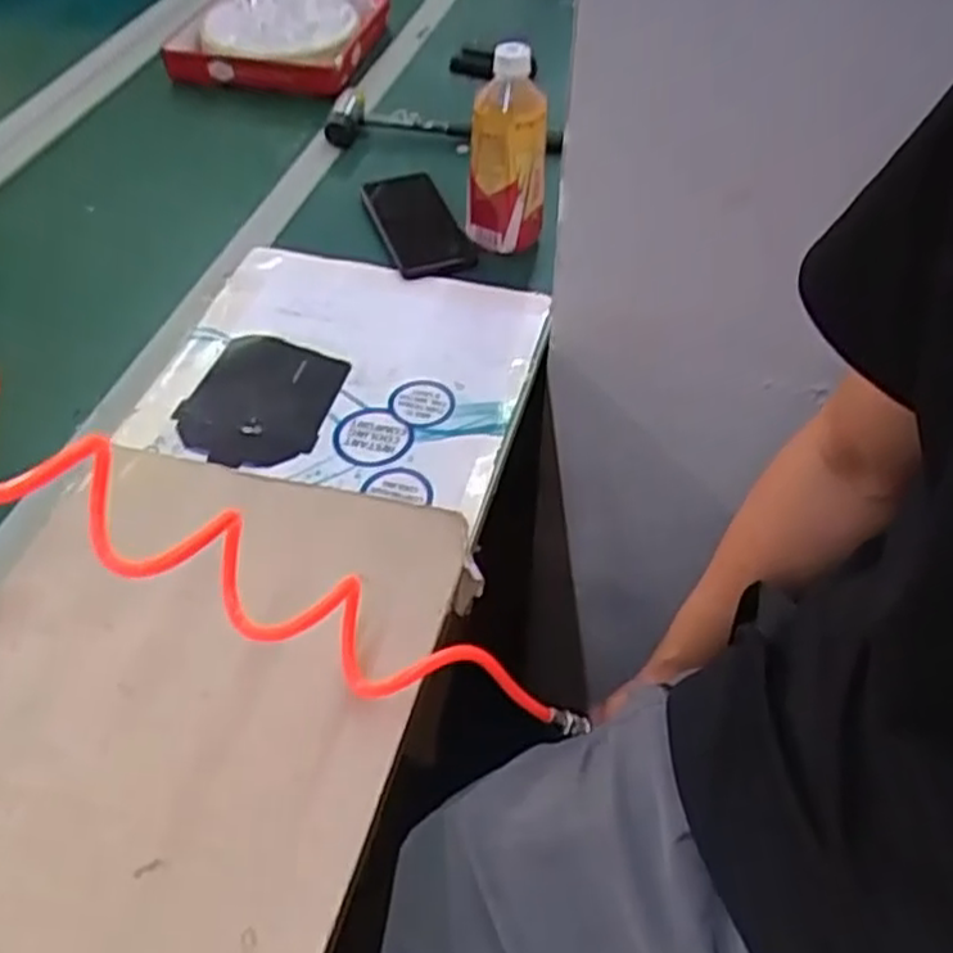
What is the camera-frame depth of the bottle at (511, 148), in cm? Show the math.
Edges: (513, 41), (502, 254)
True size parallel to the image plane ~ 20.2 cm
Size in pixels = sqrt((513 - 502)**2 + (254 - 41)**2) = 213 px
Focal length ~ 880 px
Distance = focal length * true size / size in pixels = 880 * 20.2 / 213 = 83.5 cm
